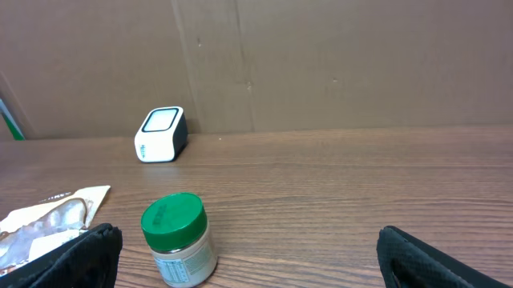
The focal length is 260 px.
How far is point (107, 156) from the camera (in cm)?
64.2
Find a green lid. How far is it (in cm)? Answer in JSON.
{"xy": [173, 219], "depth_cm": 26.4}
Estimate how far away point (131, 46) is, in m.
0.640
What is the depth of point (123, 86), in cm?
69.9
